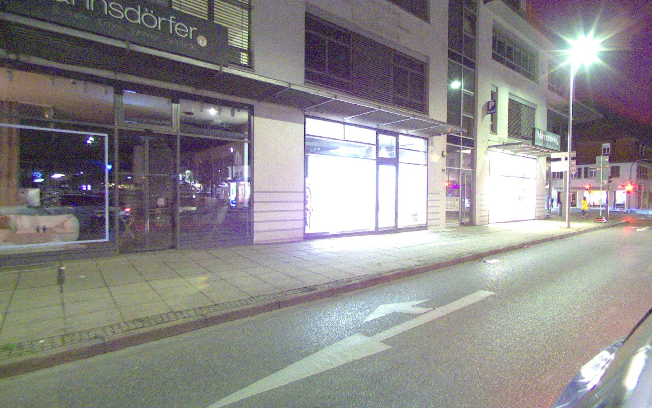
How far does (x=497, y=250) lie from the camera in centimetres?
915

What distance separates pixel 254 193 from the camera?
341 inches

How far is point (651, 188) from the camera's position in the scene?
144 ft

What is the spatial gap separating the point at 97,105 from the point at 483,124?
15.3 m

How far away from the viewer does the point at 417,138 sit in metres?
13.9

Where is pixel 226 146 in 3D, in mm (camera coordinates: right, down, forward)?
(-3477, -1906, 12357)

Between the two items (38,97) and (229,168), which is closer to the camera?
(38,97)

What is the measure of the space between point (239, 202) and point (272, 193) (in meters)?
2.94

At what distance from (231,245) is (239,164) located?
4.09 meters

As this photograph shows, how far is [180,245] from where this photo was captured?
7553mm

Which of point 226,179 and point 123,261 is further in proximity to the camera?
point 226,179

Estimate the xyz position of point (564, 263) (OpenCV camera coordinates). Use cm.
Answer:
(549, 137, 761)

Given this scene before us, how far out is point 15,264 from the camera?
19.3ft

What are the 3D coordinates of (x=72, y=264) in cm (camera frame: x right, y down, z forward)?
(-439, 109, 595)

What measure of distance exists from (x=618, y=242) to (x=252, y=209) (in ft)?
39.5

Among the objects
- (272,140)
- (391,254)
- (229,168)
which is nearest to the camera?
(391,254)

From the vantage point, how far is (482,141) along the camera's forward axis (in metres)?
16.0

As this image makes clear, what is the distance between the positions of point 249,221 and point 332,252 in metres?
2.37

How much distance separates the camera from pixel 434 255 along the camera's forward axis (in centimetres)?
794

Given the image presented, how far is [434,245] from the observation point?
30.2 feet

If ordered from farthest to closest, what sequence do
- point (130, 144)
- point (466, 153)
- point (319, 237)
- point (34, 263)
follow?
1. point (466, 153)
2. point (130, 144)
3. point (319, 237)
4. point (34, 263)

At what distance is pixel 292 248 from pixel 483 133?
39.9 ft

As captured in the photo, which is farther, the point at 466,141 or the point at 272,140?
the point at 466,141
